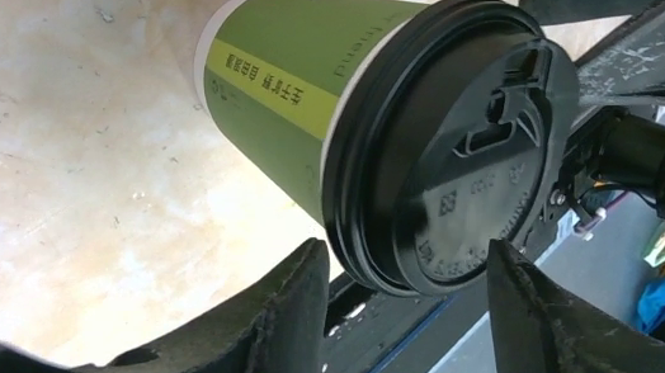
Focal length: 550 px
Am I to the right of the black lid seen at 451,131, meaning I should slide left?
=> no
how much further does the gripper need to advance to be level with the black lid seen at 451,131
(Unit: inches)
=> The gripper's remaining advance to be level with the black lid seen at 451,131 is 0.4in.
